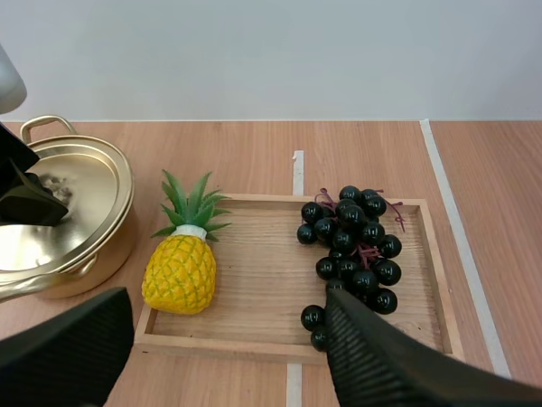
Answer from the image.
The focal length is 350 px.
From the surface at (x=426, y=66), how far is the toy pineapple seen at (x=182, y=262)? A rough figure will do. Around 0.35 meters.
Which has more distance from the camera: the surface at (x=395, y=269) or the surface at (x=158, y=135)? The surface at (x=158, y=135).
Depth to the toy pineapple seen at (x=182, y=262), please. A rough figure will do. Around 0.28 meters.
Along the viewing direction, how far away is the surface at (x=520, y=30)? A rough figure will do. Around 0.37 meters.
